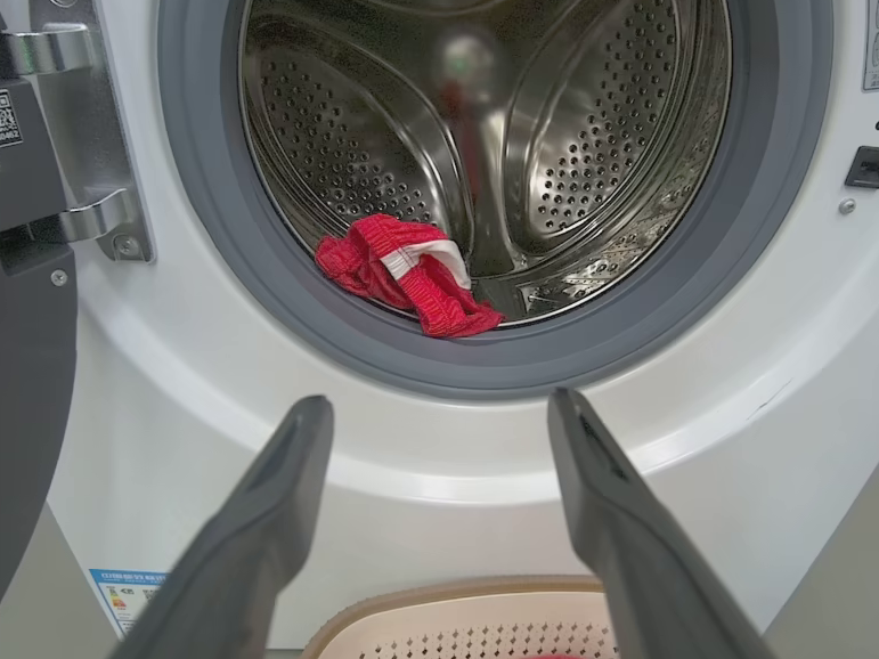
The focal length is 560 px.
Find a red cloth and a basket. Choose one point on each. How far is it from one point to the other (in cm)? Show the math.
Red cloth: at (424, 290), depth ≈ 37.1 cm
Basket: at (418, 634), depth ≈ 40.5 cm
Gap across the image ≈ 25.1 cm
Depth gap = 40.5 - 37.1 = 3.4 cm
Straight-line distance = √(gap across the image² + depth gap²) = √(25.1² + 3.4²) = 25.3 cm
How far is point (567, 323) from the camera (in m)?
0.363
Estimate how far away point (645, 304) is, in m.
0.334
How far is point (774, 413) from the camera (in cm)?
33.8
